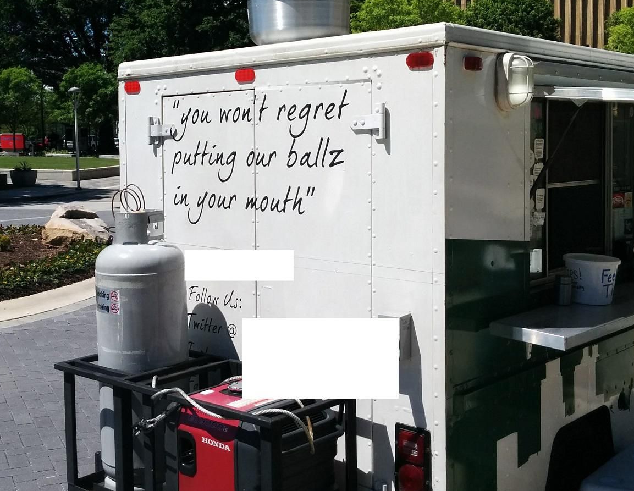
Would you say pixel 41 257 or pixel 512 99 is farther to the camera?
pixel 41 257

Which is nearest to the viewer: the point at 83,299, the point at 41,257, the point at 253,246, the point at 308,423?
the point at 308,423

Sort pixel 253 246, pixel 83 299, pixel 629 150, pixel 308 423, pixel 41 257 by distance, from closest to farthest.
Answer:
pixel 308 423
pixel 253 246
pixel 629 150
pixel 83 299
pixel 41 257

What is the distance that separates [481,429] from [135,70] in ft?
8.75

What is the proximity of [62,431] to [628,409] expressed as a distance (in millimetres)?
4171

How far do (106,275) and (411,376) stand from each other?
1503mm

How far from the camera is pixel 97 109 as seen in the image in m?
46.7

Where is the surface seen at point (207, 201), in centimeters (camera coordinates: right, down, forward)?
(-56, -23, 434)

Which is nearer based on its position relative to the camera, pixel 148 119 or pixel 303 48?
pixel 303 48

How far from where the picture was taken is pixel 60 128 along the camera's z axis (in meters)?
71.7

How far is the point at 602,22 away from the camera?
65984 mm

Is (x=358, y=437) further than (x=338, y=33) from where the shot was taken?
No

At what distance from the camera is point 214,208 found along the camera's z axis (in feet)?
14.1

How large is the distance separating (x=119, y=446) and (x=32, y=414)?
350cm

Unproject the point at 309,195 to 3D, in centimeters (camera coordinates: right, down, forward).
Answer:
(-3, -23, 378)

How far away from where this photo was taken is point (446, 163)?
324 centimetres

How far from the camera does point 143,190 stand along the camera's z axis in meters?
4.71

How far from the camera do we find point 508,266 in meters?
3.64

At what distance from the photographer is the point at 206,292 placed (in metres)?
4.39

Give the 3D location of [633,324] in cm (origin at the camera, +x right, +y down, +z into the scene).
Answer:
(156, 39, 406)

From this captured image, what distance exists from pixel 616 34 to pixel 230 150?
113 ft

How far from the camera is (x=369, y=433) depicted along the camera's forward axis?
3.58 metres

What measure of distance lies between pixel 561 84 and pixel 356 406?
5.69 ft
